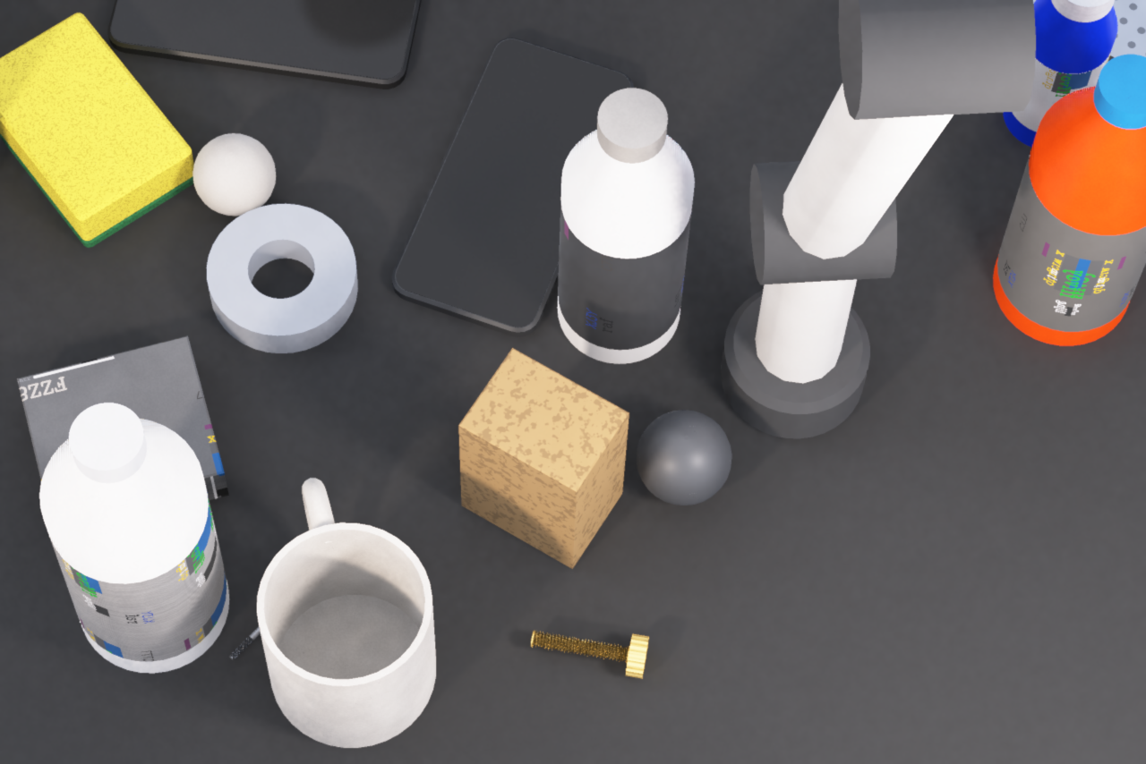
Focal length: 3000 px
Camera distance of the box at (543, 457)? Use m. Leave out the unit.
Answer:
1.31
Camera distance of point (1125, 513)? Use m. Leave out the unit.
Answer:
1.40
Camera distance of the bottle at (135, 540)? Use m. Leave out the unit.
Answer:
1.24
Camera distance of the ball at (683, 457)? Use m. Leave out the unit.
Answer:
1.37
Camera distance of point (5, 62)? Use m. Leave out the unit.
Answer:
1.46
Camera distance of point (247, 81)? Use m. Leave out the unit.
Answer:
1.50
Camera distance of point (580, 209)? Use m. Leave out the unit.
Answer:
1.32
